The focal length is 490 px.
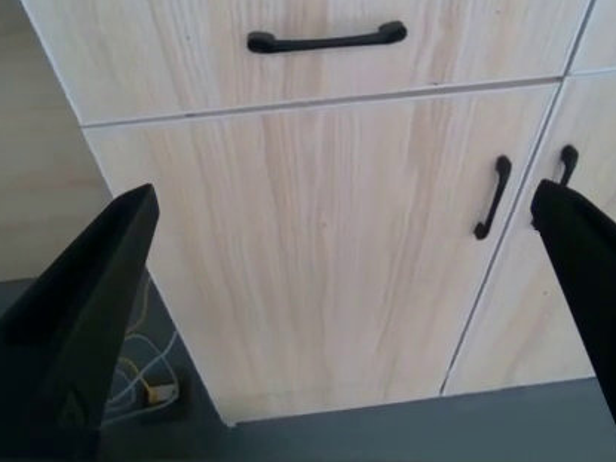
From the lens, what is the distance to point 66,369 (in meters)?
0.073

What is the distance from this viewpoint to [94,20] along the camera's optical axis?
36.6 centimetres

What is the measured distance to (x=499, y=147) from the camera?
0.550m

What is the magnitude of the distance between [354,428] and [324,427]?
63 millimetres

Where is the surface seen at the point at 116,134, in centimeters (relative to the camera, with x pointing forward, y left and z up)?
(45.3, 17.9, 9.1)

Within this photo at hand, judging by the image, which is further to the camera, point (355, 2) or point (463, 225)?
point (463, 225)

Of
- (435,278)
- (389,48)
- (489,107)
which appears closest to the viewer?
(389,48)

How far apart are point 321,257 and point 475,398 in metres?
0.604

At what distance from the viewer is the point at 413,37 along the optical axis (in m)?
0.422

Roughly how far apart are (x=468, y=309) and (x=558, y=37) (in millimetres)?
534

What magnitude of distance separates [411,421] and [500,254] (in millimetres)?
493

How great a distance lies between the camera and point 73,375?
0.246 ft

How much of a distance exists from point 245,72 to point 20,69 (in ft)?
2.243

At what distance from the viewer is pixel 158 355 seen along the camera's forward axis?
1.142 metres

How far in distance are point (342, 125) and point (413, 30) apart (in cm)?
11.4

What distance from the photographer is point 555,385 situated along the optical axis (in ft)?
3.430

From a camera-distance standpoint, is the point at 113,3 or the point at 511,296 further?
the point at 511,296

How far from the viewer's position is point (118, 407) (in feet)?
3.571

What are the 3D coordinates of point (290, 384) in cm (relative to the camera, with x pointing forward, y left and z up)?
(98.7, 3.5, -30.8)

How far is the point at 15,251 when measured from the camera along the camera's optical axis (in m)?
1.284

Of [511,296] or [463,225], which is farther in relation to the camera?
[511,296]

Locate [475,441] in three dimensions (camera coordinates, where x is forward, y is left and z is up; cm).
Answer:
(99.7, -34.4, -43.2)

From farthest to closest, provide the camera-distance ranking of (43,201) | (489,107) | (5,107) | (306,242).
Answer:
1. (43,201)
2. (5,107)
3. (306,242)
4. (489,107)
